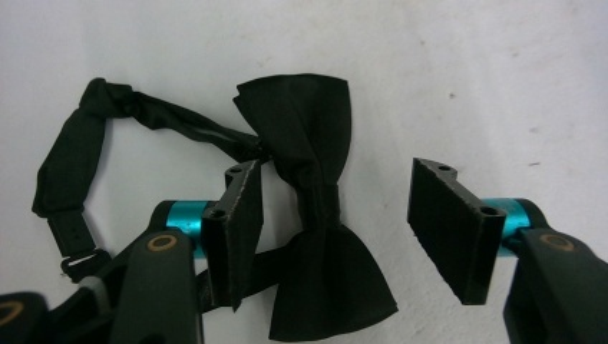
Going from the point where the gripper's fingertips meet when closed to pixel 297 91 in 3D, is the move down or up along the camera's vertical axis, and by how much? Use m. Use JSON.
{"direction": "up", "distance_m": 0.033}

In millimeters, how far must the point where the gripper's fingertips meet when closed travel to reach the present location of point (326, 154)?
13

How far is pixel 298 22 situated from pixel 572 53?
0.123 metres

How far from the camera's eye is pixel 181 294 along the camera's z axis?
0.054 metres

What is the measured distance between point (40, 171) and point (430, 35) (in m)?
0.171

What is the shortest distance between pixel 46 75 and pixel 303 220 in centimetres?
12.7

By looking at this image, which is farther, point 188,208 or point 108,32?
point 108,32

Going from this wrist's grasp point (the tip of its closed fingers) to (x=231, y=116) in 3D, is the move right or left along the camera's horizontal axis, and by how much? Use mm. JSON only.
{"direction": "left", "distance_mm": 40}

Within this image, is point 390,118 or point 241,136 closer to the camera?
point 241,136

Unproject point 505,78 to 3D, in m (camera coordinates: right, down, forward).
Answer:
(0.089, -0.041, 0.136)

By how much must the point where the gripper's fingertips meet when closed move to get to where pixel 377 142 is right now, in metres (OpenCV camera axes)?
(0.022, -0.019, 0.019)

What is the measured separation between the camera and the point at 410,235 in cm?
12.7

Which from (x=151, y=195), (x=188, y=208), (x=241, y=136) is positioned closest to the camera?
(x=188, y=208)

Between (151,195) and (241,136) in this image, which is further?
(151,195)

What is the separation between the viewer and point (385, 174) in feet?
0.427

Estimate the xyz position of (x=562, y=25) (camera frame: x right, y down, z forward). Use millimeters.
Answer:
(117, -66, 140)

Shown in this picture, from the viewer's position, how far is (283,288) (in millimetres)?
115

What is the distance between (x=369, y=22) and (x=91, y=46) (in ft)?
0.404

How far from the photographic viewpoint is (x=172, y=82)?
134 mm

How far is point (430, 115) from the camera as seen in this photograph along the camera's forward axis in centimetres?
13.3

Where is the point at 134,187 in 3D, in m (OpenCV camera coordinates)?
(-0.070, 0.006, 0.128)

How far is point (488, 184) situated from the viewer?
12.8 centimetres

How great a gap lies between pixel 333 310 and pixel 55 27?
0.168 m

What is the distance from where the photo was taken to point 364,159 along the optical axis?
0.131 m

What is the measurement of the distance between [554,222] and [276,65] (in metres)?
0.135

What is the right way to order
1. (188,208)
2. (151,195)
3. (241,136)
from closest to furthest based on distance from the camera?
(188,208)
(241,136)
(151,195)

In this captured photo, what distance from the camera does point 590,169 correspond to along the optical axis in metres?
0.132
